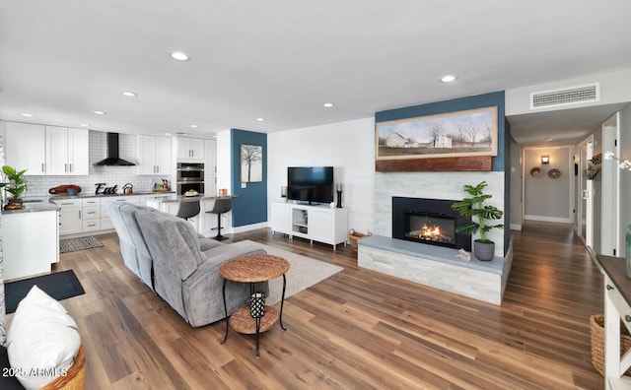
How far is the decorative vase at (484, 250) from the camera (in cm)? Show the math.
Endpoints: (484, 240), (484, 261)
True span ≈ 24.7 cm
Span in pixels = 261 - 240 = 21 px
Focal length ≈ 270 px
Distance = focal length · true span / span in pixels = 270 · 24.7 / 21 = 317.6 cm
